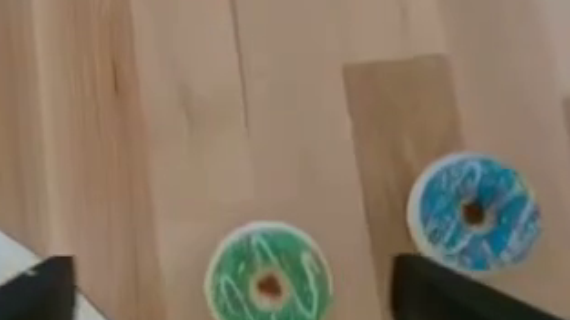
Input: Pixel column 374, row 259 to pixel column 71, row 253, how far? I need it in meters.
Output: around 0.125 m
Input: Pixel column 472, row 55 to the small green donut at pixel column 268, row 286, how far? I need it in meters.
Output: around 0.134 m
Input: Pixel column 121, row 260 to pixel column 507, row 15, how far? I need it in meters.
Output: around 0.197 m
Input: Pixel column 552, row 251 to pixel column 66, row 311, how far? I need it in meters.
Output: around 0.219 m
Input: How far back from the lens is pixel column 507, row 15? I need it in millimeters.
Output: around 277 mm
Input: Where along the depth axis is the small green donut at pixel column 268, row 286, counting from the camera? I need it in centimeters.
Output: around 22.7 cm
